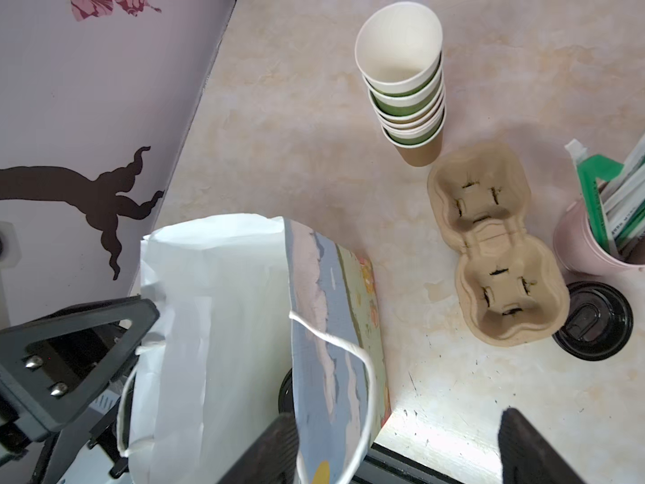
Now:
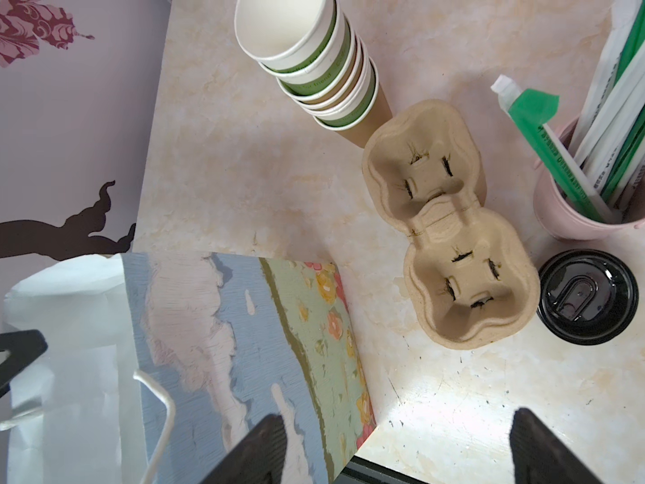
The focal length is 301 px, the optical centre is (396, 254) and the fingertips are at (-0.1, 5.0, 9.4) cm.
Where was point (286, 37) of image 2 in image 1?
[402, 68]
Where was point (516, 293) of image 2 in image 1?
[545, 307]
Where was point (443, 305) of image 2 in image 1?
[482, 308]
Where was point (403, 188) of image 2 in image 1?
[456, 206]
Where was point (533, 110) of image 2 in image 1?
[599, 170]
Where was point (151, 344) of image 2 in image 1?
[295, 294]
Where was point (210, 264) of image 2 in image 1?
[313, 240]
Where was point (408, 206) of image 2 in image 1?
[458, 222]
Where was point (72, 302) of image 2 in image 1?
[185, 253]
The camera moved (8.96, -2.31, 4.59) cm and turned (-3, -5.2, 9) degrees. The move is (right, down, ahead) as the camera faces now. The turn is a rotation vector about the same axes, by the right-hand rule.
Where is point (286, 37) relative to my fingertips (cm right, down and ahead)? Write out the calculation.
Same point in image 1: (402, 68)
Lens distortion: small
Without the rotation = (402, 68) rotated by (3, 5.2, -9) degrees = (398, 44)
Parallax in x = 398 - 286 = 112 px
Pixels from centre = 398 - 396 = 2 px
Depth = (focal length * move right - pixels from centre * move ahead) / parallax = (301 * 8.96 - 2 * 4.59) / 112 = (2696.96 - 9.18) / 112 = 2687.78 / 112 = 24.0 cm
Right of the camera: about -8.7 cm
Down from the camera: about -16.2 cm
Offset = (right, down, depth) - fingertips = (-8.7, -16.2, 24.0) - (-0.1, 5.0, 9.4) = (-8.6, -21.2, 14.6) cm
Between the fingers? no
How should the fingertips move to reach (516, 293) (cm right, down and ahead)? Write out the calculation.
Same point in image 1: (545, 307)
Lens distortion: small
Without the rotation = (545, 307) rotated by (3, 5.2, -9) degrees = (585, 266)
Parallax in x = 585 - 516 = 69 px
Pixels from centre = 585 - 396 = 189 px
Depth = (focal length * move right - pixels from centre * move ahead) / parallax = (301 * 8.96 - 189 * 4.59) / 69 = (2696.96 - 867.51) / 69 = 1829.45 / 69 = 26.5 cm
Right of the camera: about 10.6 cm
Down from the camera: about 3.2 cm
Offset = (right, down, depth) - fingertips = (10.6, 3.2, 26.5) - (-0.1, 5.0, 9.4) = (10.7, -1.8, 17.1) cm
Between the fingers? no
